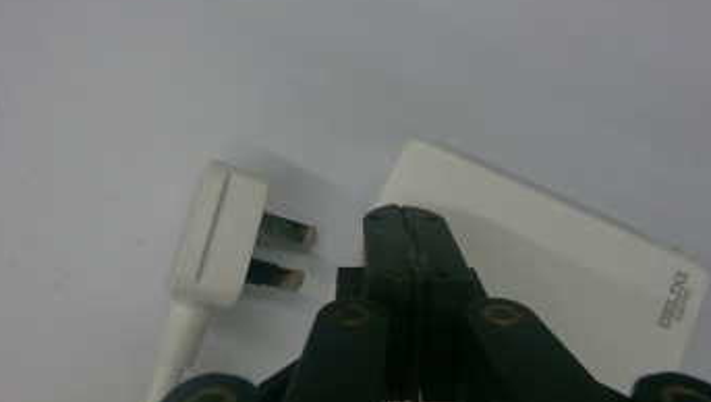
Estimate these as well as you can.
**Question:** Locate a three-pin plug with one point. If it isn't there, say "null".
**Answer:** (226,239)

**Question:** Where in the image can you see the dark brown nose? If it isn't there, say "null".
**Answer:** null

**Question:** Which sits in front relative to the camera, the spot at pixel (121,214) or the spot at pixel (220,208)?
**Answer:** The spot at pixel (220,208).

